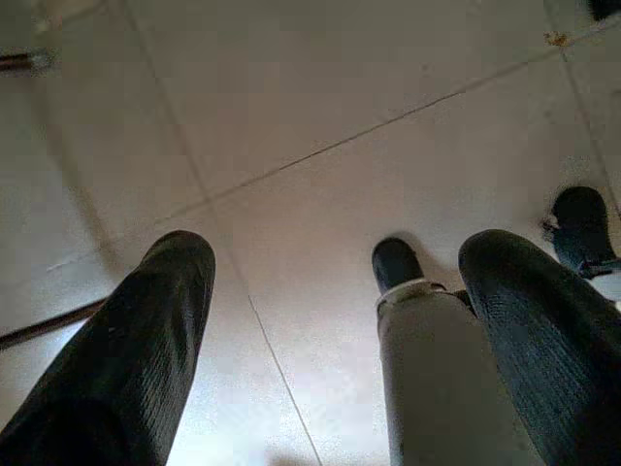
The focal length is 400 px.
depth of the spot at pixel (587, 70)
20.9 inches

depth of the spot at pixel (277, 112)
23.4 inches

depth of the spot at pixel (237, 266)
25.3 inches

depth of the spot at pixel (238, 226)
24.9 inches

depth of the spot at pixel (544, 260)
3.1 inches

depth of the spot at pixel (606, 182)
21.4 inches

